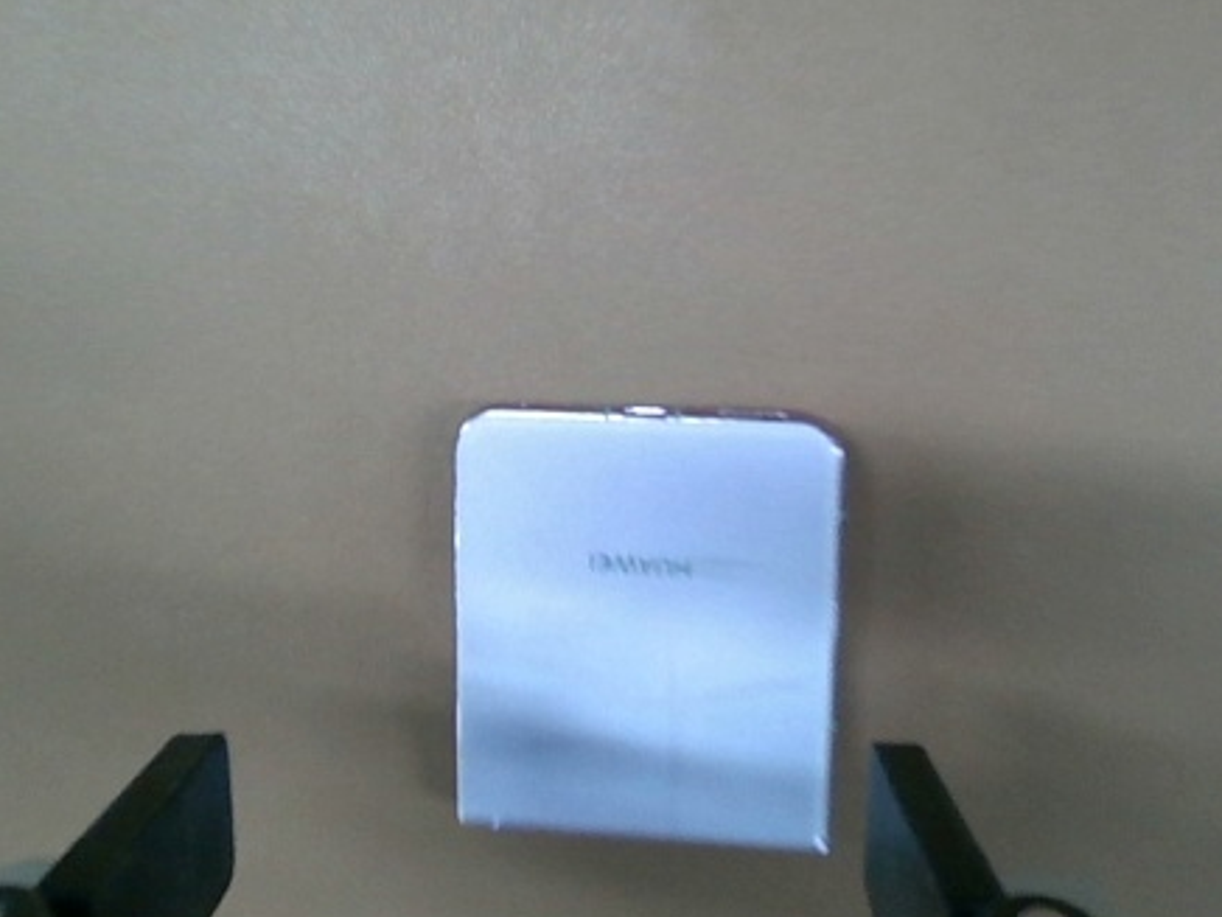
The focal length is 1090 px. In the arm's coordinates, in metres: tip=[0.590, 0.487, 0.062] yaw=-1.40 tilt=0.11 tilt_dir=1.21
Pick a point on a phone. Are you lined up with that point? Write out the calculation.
Phone: pixel (646, 551)
Where the gripper would land: (597, 671)
Offset right in the picture: about 0.010 m
Offset up in the picture: about 0.024 m
Picture right, in the arm's axes = (cos(yaw), sin(yaw)) = (cos(-1.40), sin(-1.40)) = (0.170, -0.985)
Picture up, in the arm's axes = (-sin(yaw), cos(yaw)) = (0.985, 0.170)
Move = offset right * picture right + offset up * picture up = 0.010 * (0.170, -0.985) + 0.024 * (0.985, 0.170) = (0.025, -0.006) m
Target = tip + move = (0.590, 0.487) + (0.025, -0.006) = (0.615, 0.481) m
Distance to move = sqrt(0.025^2 + (-0.006)^2) = 0.026 m
Lined up (within 0.02 m)? 0.026 >= 0.02, so no
